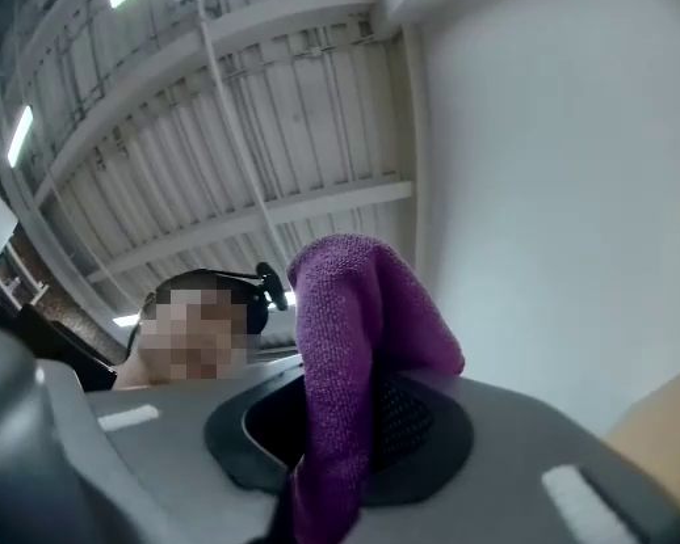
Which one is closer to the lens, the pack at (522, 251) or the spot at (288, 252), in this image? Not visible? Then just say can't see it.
can't see it
Which of the spot at (453, 92) or the cloth at (345, 362) is the shorter distance from the camera? Not visible? Then just say can't see it.
The cloth at (345, 362).
